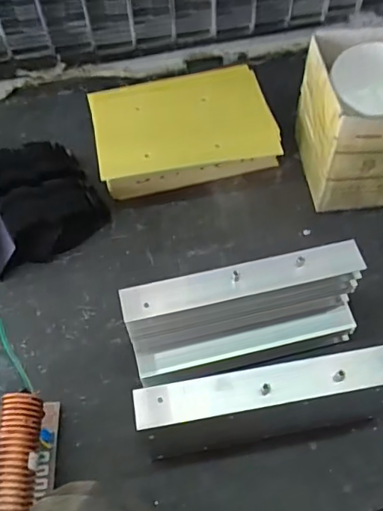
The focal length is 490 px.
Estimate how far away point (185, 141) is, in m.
0.465
